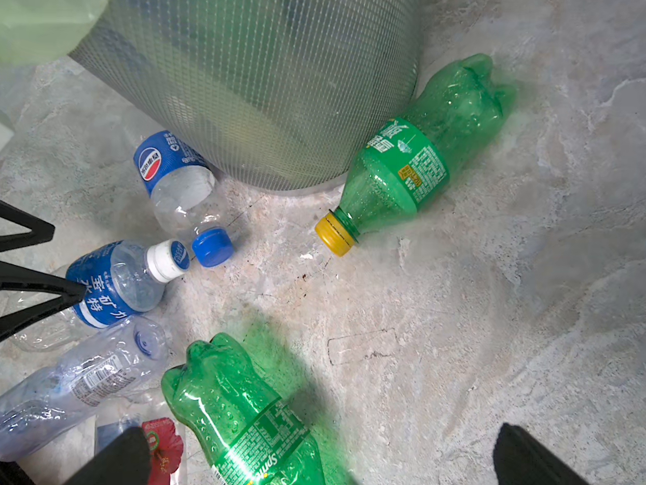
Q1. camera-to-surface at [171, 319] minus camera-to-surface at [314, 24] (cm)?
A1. 15.3 centimetres

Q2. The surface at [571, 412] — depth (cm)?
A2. 22.3 centimetres

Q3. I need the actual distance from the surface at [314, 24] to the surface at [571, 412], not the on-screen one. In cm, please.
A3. 26.2 centimetres

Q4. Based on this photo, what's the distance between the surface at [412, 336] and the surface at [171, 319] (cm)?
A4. 21.6 centimetres

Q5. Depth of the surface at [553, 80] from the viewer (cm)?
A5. 27.7 centimetres

